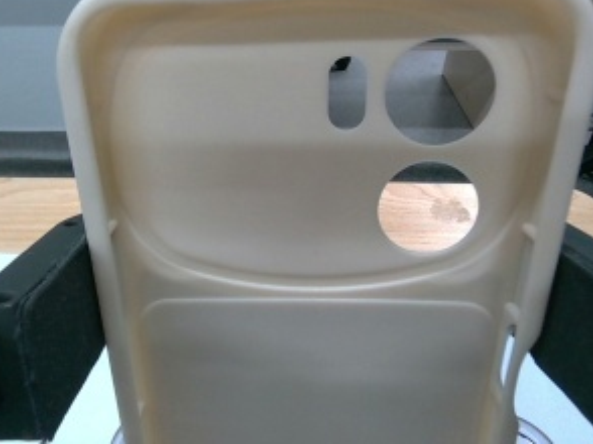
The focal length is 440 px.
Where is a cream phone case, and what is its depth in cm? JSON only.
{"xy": [315, 263], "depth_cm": 8.6}
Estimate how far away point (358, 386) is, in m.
0.091
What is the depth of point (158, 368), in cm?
9.2
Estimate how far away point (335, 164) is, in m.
0.079
